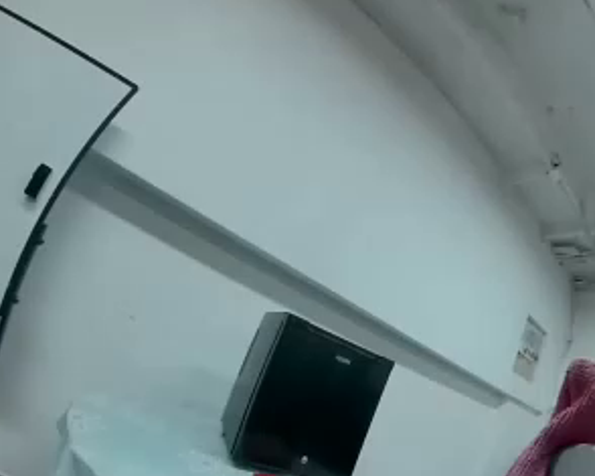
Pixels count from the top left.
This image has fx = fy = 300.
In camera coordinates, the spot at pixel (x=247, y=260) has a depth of 1.54m.
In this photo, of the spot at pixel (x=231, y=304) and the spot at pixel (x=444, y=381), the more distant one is the spot at pixel (x=444, y=381).
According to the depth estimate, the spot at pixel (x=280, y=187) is 1.51m from the camera.
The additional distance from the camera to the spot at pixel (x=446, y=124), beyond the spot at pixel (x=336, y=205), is 0.37m.
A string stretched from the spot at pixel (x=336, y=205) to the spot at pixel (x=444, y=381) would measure 1.37m.
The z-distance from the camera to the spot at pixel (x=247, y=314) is 1.48m.
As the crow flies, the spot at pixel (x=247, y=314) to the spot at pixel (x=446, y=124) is 1.70m.
